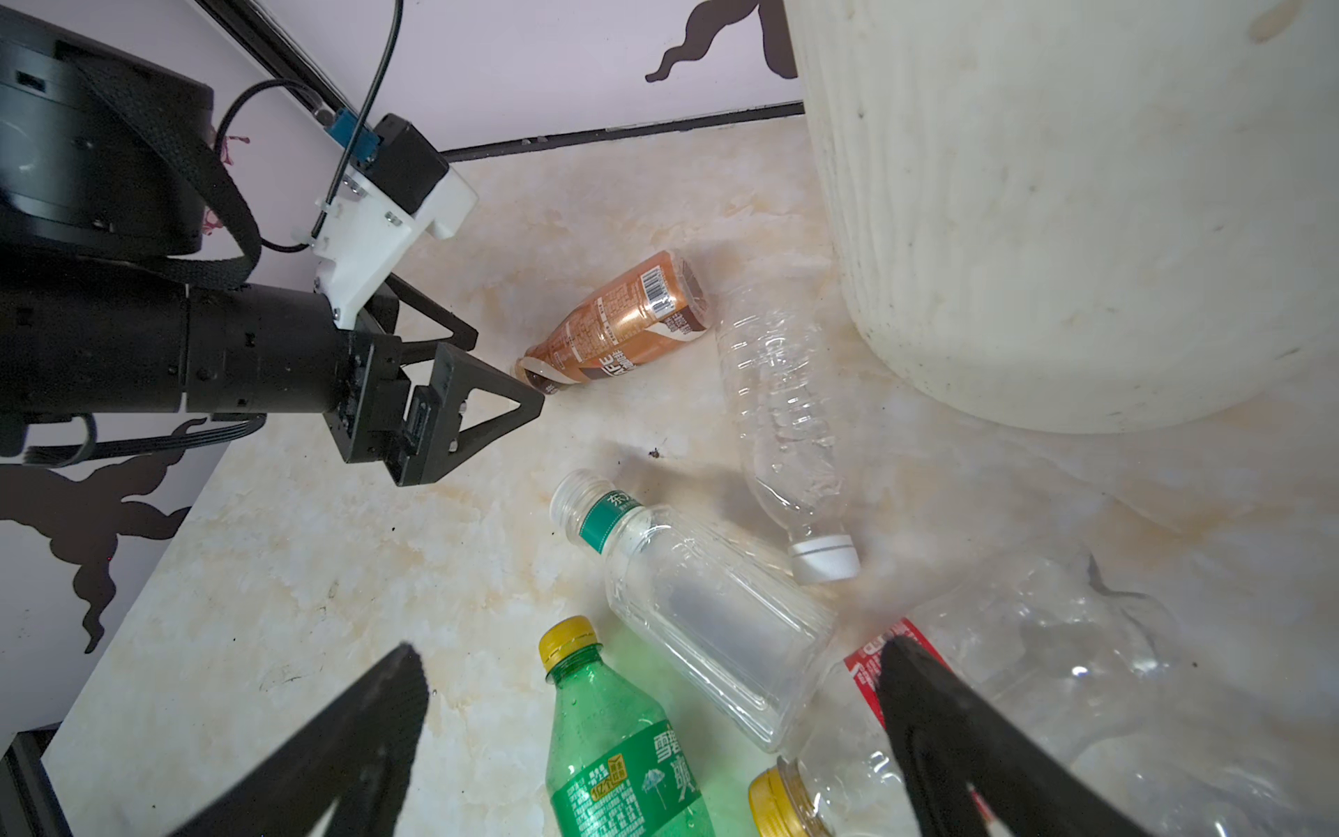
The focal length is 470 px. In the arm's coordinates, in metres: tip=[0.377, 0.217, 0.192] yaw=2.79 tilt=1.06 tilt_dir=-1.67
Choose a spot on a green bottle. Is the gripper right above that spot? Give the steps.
Green bottle: at (616, 747)
Going straight down, the gripper lands at: (766, 680)
Gap right in the picture ~ -0.066 m
Gap up in the picture ~ -0.022 m
Picture right, in the arm's axes = (cos(yaw), sin(yaw)) = (cos(2.79), sin(2.79)) = (-0.939, 0.344)
Picture up, in the arm's axes = (-sin(yaw), cos(yaw)) = (-0.344, -0.939)
Move = gap right * picture right + gap up * picture up = -0.066 * (-0.939, 0.344) + (-0.022) * (-0.344, -0.939) = (0.070, -0.002) m
New position = tip + move = (0.377, 0.217) + (0.070, -0.002) = (0.447, 0.215) m
Distance to move = sqrt(0.070**2 + (-0.002)**2) = 0.070 m
Lined up (within 0.02 m)? 0.070 >= 0.02, so no
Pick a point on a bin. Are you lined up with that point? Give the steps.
Bin: at (1051, 217)
Going straight down, the gripper lands at: (766, 680)
Gap right in the picture ~ 0.108 m
Gap up in the picture ~ 0.096 m
Picture right, in the arm's axes = (cos(yaw), sin(yaw)) = (cos(2.79), sin(2.79)) = (-0.939, 0.344)
Picture up, in the arm's axes = (-sin(yaw), cos(yaw)) = (-0.344, -0.939)
Move = gap right * picture right + gap up * picture up = 0.108 * (-0.939, 0.344) + 0.096 * (-0.344, -0.939) = (-0.134, -0.053) m
New position = tip + move = (0.377, 0.217) + (-0.134, -0.053) = (0.243, 0.164) m
Distance to move = sqrt((-0.134)**2 + (-0.053)**2) = 0.144 m
Lined up (within 0.02 m)? 0.144 >= 0.02, so no
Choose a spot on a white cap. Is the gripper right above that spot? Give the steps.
White cap: at (825, 560)
Going straight down, the gripper lands at: (766, 680)
Gap right in the picture ~ 0.030 m
Gap up in the picture ~ 0.045 m
Picture right, in the arm's axes = (cos(yaw), sin(yaw)) = (cos(2.79), sin(2.79)) = (-0.939, 0.344)
Picture up, in the arm's axes = (-sin(yaw), cos(yaw)) = (-0.344, -0.939)
Move = gap right * picture right + gap up * picture up = 0.030 * (-0.939, 0.344) + 0.045 * (-0.344, -0.939) = (-0.044, -0.032) m
New position = tip + move = (0.377, 0.217) + (-0.044, -0.032) = (0.333, 0.185) m
Distance to move = sqrt((-0.044)**2 + (-0.032)**2) = 0.054 m
Lined up (within 0.02 m)? 0.054 >= 0.02, so no
